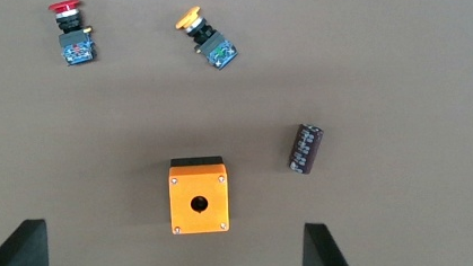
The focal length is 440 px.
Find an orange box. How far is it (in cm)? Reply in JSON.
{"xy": [196, 179], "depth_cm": 54.1}
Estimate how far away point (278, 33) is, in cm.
57.4
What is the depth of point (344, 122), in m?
0.600
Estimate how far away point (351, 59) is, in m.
0.585
